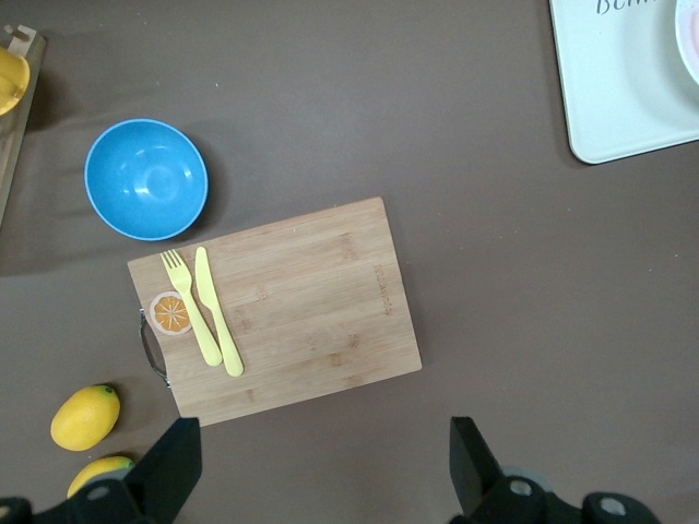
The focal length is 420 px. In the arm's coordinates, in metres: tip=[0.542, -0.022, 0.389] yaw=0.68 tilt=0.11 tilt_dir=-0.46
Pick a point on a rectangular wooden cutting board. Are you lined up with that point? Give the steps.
Rectangular wooden cutting board: pixel (309, 286)
Going straight down, the gripper lands at: (330, 259)
Offset right in the picture ~ -0.028 m
Offset up in the picture ~ -0.034 m
Picture right, in the arm's axes = (cos(yaw), sin(yaw)) = (cos(0.68), sin(0.68)) = (0.778, 0.629)
Picture up, in the arm's axes = (-sin(yaw), cos(yaw)) = (-0.629, 0.778)
Move = offset right * picture right + offset up * picture up = -0.028 * (0.778, 0.629) + (-0.034) * (-0.629, 0.778) = (0.000, -0.044) m
Goal = tip + move = (0.542, -0.022) + (0.000, -0.044) = (0.542, -0.066) m
Distance to move = sqrt(0.000**2 + (-0.044)**2) = 0.044 m
Lined up (within 0.02 m)? 0.044 >= 0.02, so no
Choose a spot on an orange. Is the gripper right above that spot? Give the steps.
Orange: pixel (168, 313)
Going straight down, the gripper lands at: (330, 259)
Offset right in the picture ~ -0.207 m
Offset up in the picture ~ -0.064 m
Picture right, in the arm's axes = (cos(yaw), sin(yaw)) = (cos(0.68), sin(0.68)) = (0.778, 0.629)
Picture up, in the arm's axes = (-sin(yaw), cos(yaw)) = (-0.629, 0.778)
Move = offset right * picture right + offset up * picture up = -0.207 * (0.778, 0.629) + (-0.064) * (-0.629, 0.778) = (-0.121, -0.180) m
Goal = tip + move = (0.542, -0.022) + (-0.121, -0.180) = (0.421, -0.202) m
Distance to move = sqrt((-0.121)**2 + (-0.180)**2) = 0.217 m
Lined up (within 0.02 m)? 0.217 >= 0.02, so no
